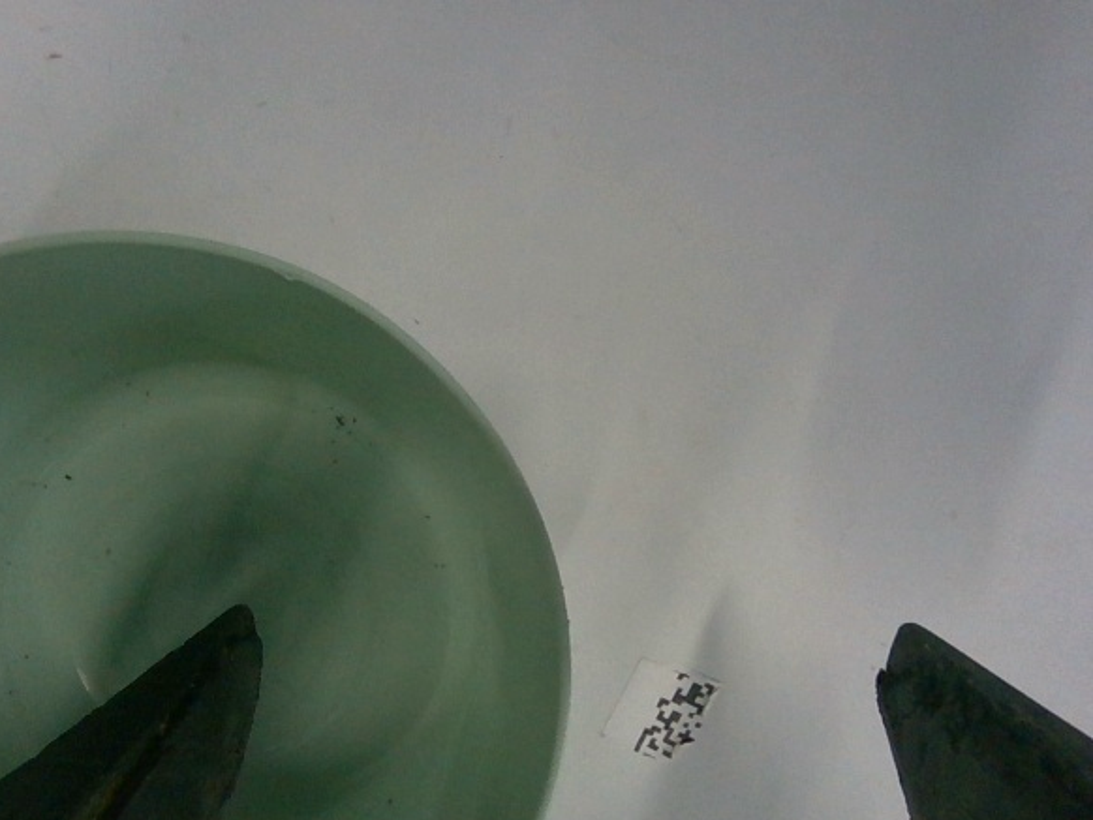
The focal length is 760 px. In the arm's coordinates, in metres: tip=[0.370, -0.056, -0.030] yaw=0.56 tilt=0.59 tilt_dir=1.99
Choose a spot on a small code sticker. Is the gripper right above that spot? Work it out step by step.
Small code sticker: pixel (671, 710)
Spot straight below the gripper: (555, 620)
Gap right in the image ≈ 0.028 m
Gap up in the image ≈ -0.022 m
Image right, in the arm's axes = (cos(yaw), sin(yaw)) = (cos(0.56), sin(0.56)) = (0.847, 0.531)
Image up, in the arm's axes = (-sin(yaw), cos(yaw)) = (-0.531, 0.847)
Move = gap right × image right + gap up × image up = 0.028 × (0.847, 0.531) + (-0.022) × (-0.531, 0.847) = (0.035, -0.004) m
Goal = tip + move = (0.370, -0.056) + (0.035, -0.004) = (0.405, -0.060) m
Distance to move = √(0.035² + (-0.004)²) = 0.035 m
Lined up (within 0.02 m)? 0.035 ≥ 0.02, so no
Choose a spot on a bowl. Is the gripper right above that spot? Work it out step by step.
Bowl: pixel (173, 563)
Spot straight below the gripper: (555, 620)
Gap right in the image ≈ -0.068 m
Gap up in the image ≈ 0.006 m
Image right, in the arm's axes = (cos(yaw), sin(yaw)) = (cos(0.56), sin(0.56)) = (0.847, 0.531)
Image up, in the arm's axes = (-sin(yaw), cos(yaw)) = (-0.531, 0.847)
Move = gap right × image right + gap up × image up = -0.068 × (0.847, 0.531) + 0.006 × (-0.531, 0.847) = (-0.061, -0.031) m
Goal = tip + move = (0.370, -0.056) + (-0.061, -0.031) = (0.309, -0.087) m
Distance to move = √((-0.061)² + (-0.031)²) = 0.068 m
Lined up (within 0.02 m)? 0.068 ≥ 0.02, so no
